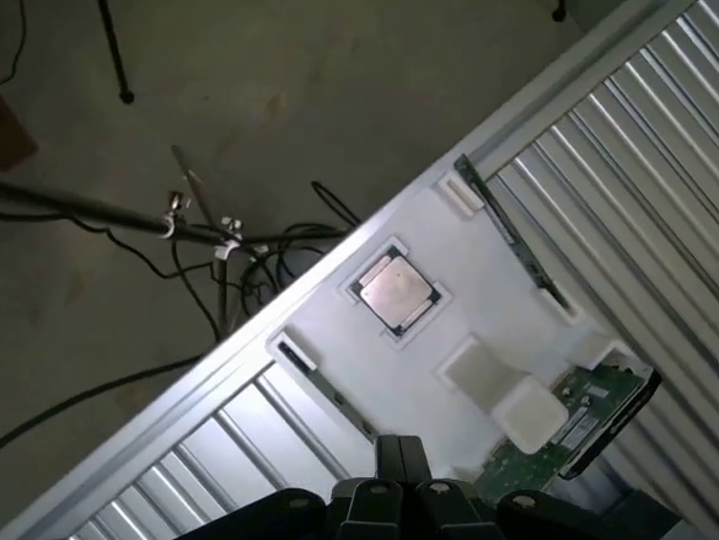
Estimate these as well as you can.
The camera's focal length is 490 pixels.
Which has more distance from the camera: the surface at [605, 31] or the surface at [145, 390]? surface at [145, 390]
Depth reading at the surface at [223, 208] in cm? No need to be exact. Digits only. 123
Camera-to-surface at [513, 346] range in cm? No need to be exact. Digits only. 37
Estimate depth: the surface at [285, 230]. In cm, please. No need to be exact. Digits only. 123
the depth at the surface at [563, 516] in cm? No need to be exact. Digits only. 9
